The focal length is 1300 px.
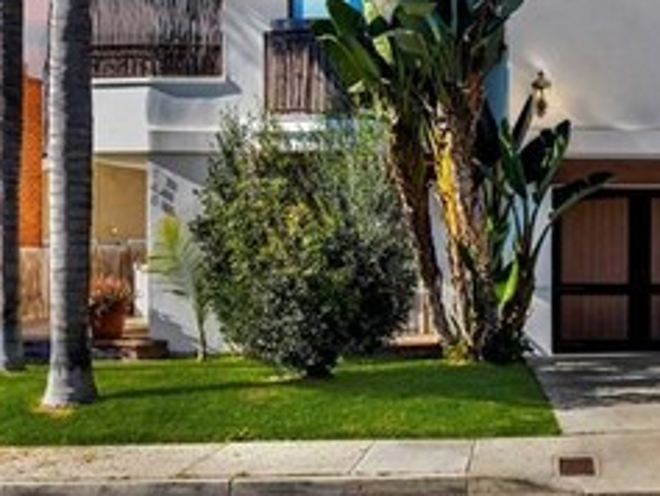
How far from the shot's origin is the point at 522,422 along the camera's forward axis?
39.2 ft

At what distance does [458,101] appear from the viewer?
14757mm

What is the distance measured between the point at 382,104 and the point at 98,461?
17.8 feet

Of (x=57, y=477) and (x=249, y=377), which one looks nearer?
(x=57, y=477)

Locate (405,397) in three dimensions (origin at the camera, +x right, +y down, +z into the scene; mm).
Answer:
(754, 1457, 12953)

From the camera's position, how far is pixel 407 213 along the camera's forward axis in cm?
1511

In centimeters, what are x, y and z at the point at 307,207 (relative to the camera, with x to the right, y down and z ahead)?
(-23, -45, 1451)

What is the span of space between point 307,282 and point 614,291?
597 cm

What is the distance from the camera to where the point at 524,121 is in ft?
51.5

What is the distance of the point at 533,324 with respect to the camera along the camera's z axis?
673 inches

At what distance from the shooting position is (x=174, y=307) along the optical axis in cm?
1814

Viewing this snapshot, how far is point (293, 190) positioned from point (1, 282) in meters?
3.37

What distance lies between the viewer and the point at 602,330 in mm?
17951

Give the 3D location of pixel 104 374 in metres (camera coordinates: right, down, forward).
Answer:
(-2.49, 1.40, 15.21)

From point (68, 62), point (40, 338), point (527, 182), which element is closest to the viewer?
point (68, 62)

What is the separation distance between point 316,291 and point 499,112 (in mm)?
4661

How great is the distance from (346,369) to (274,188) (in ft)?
7.30

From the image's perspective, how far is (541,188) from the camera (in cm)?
1538

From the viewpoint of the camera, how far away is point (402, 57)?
14560 millimetres

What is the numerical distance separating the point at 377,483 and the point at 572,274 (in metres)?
8.33

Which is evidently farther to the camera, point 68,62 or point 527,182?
point 527,182

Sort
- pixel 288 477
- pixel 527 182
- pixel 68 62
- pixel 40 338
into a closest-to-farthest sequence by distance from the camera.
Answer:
pixel 288 477, pixel 68 62, pixel 527 182, pixel 40 338
